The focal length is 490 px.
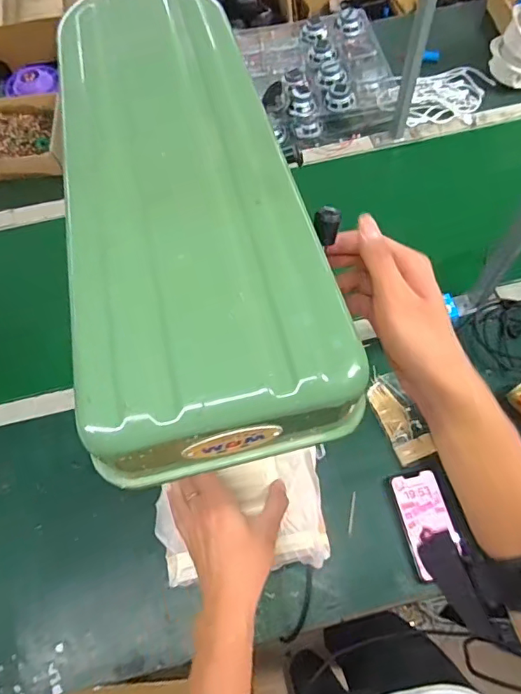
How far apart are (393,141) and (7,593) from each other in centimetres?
110.1

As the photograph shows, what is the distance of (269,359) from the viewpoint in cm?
22.9

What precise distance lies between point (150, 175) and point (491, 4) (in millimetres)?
1429

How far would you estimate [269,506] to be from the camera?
1.632 feet

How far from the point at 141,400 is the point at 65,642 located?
25.32 inches

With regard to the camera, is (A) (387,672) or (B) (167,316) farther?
(A) (387,672)

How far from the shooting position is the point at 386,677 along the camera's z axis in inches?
28.86

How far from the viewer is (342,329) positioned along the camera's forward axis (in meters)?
0.24

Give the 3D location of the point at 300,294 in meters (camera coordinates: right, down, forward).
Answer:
(0.019, -0.026, 0.240)

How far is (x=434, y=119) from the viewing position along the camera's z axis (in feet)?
3.54

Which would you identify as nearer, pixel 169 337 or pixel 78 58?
pixel 169 337

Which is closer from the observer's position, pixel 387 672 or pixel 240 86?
pixel 240 86

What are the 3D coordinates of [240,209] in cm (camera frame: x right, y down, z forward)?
(-1.1, -7.7, 26.9)

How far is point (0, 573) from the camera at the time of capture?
0.74m

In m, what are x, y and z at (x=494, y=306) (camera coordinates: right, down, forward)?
(0.420, -0.073, 0.882)

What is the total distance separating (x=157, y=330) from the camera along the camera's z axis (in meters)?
0.23

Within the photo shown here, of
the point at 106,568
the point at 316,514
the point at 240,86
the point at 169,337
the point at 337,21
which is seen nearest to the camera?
the point at 169,337

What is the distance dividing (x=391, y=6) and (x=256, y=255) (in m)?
2.13

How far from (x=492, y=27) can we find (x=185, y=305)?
4.697ft

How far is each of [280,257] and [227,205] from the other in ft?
0.15

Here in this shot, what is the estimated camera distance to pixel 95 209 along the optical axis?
0.27m

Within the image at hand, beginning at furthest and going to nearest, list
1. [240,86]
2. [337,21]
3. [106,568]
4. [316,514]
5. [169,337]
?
[337,21]
[106,568]
[316,514]
[240,86]
[169,337]

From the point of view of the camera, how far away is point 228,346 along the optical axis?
23.2 centimetres
